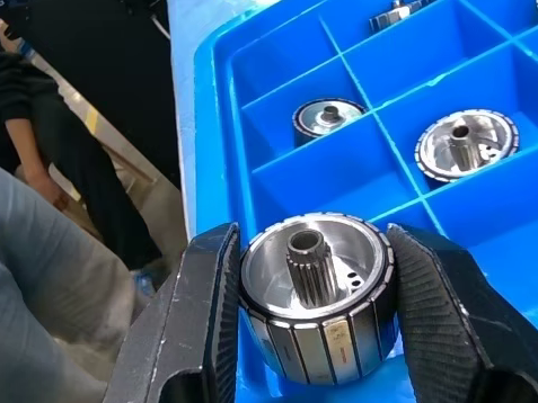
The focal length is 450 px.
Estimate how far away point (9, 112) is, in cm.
104.6
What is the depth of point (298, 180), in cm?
18.2
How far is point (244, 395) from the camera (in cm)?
10.5
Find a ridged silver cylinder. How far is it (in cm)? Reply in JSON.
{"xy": [310, 267], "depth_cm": 8.5}
